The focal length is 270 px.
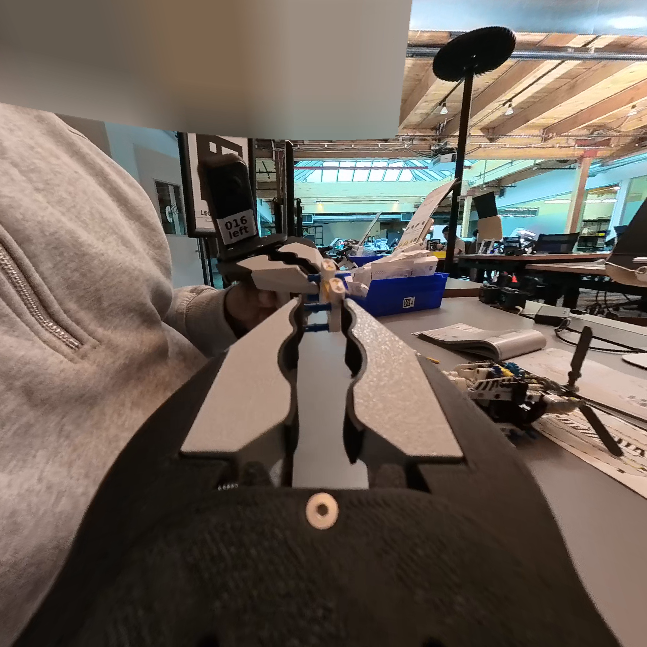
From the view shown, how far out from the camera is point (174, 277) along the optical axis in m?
4.046

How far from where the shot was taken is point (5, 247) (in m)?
0.133

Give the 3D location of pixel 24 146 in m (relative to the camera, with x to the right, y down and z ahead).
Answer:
(-0.190, -0.113, 0.172)

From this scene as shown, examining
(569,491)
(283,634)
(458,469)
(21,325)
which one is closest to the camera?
(283,634)

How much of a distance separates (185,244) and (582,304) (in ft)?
17.947

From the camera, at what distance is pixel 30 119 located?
191 mm

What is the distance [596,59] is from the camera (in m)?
3.202

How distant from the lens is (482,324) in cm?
63.3

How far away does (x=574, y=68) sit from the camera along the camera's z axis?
4117 millimetres

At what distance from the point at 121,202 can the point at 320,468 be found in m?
0.301

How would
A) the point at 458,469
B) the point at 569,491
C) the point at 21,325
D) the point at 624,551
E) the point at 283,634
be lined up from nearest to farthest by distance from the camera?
the point at 283,634
the point at 458,469
the point at 21,325
the point at 624,551
the point at 569,491

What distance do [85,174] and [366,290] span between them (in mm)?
573

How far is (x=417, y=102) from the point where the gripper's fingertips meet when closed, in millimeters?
5837

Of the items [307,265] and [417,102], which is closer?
[307,265]

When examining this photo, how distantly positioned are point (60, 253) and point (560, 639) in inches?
9.39

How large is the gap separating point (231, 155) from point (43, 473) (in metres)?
0.266

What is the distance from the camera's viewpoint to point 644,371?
1.260 ft

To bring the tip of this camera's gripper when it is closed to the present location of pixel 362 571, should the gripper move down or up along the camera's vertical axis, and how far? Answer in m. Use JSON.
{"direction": "down", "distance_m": 0.054}

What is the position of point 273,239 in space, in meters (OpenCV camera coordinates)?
(-0.052, -0.087, 0.281)

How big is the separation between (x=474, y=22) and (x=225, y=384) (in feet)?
10.272

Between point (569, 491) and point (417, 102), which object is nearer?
point (569, 491)

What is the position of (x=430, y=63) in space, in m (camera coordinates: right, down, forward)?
(1.547, -3.753, 3.913)

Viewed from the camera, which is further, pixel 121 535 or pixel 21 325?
pixel 21 325

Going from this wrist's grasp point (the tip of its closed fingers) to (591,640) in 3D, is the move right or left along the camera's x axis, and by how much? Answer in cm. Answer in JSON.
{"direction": "right", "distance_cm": 3.9}

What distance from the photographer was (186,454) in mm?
63

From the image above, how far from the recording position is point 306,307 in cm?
16.5

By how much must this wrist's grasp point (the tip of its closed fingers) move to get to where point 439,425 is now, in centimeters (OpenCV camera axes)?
(3.0, 4.1, -8.3)
